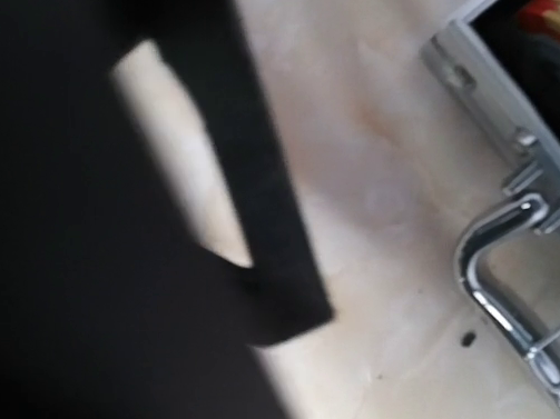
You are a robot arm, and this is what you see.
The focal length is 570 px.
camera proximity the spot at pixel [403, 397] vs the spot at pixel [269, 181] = The spot at pixel [269, 181]
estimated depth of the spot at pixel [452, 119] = 179 mm
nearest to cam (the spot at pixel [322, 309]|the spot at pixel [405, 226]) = The spot at pixel [322, 309]
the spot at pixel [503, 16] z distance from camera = 148 mm
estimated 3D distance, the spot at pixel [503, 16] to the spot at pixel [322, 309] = 96 mm
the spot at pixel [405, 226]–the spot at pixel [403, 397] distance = 56 mm
